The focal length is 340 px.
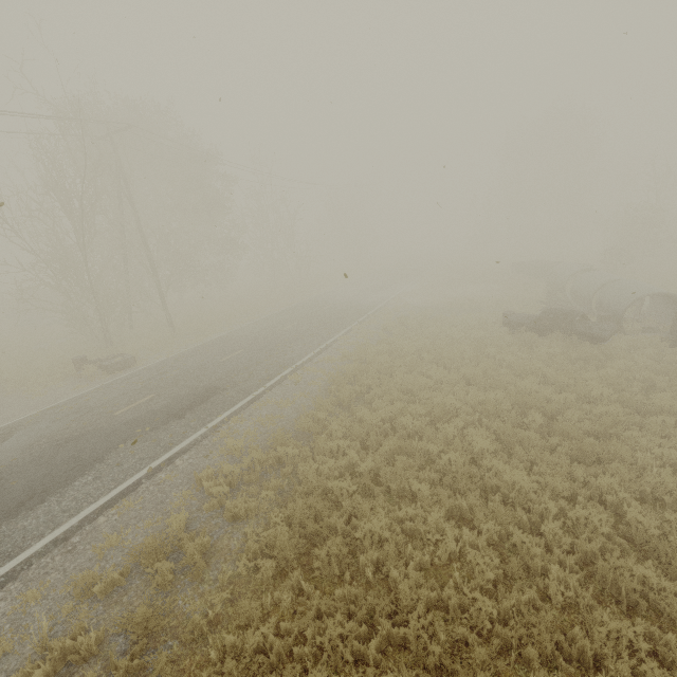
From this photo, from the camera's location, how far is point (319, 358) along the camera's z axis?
51.4ft

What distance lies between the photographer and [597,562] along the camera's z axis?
522 cm

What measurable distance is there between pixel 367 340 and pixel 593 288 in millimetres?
13444

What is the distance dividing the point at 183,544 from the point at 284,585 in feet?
7.13

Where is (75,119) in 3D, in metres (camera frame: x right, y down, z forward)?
(-12.80, -10.69, 16.48)

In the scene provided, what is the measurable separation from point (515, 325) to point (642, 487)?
35.6ft

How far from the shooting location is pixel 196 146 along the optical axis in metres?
28.5

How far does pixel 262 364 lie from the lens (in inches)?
586

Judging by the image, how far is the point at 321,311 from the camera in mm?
23531

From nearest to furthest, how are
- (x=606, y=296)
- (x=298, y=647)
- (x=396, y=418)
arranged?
(x=298, y=647), (x=396, y=418), (x=606, y=296)

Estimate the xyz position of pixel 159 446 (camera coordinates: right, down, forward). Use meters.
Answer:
(-5.05, 3.06, 9.54)

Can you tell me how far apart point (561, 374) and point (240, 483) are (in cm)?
1045

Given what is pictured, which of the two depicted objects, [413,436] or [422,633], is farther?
[413,436]

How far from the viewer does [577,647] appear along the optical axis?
4.50 metres

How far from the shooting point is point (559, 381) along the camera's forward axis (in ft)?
36.5

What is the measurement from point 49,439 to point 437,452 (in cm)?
1141

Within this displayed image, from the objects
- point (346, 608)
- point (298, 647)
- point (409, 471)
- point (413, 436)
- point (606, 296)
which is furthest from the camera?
point (606, 296)

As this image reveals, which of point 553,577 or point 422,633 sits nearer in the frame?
point 422,633

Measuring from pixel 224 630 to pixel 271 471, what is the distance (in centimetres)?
335

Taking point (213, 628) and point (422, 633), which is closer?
point (422, 633)

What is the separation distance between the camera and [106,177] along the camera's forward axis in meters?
24.7
